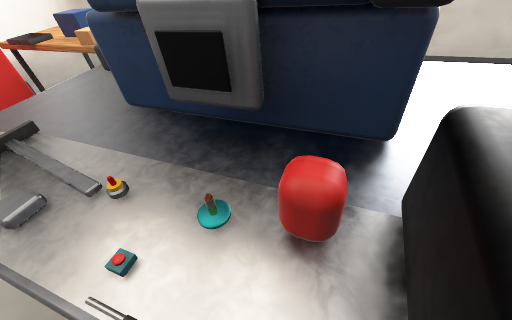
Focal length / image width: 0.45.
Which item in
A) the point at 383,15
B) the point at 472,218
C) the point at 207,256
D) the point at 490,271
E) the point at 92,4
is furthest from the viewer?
the point at 92,4

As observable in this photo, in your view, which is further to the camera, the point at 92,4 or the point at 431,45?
the point at 431,45

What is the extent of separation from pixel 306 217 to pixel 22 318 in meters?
1.889

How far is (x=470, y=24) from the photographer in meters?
3.160

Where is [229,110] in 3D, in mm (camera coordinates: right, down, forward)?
(-127, -236, 1139)

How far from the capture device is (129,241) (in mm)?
696

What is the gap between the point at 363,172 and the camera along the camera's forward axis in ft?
2.855

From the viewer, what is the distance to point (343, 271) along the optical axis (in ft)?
1.903

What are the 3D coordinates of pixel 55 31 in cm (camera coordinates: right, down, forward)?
(-287.2, -184.1, 341.7)

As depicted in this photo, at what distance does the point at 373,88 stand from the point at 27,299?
2233 millimetres

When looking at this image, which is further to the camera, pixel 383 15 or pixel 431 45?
pixel 431 45

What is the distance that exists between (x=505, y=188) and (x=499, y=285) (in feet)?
0.457

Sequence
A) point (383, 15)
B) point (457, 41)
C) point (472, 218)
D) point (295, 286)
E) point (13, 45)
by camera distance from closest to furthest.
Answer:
1. point (472, 218)
2. point (295, 286)
3. point (383, 15)
4. point (13, 45)
5. point (457, 41)

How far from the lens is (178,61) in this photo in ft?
2.752

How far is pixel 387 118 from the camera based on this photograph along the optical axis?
34.79 inches

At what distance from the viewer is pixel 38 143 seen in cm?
114.3

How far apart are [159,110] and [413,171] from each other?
1272 mm

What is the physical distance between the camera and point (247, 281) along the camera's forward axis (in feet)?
1.911

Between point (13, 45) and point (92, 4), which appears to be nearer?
point (92, 4)

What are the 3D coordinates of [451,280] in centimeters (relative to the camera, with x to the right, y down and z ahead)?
(29.5, 18.2, 36.0)

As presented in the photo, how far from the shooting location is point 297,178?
533 mm

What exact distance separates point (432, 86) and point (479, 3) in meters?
2.975

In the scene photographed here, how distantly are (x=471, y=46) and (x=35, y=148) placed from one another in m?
4.811
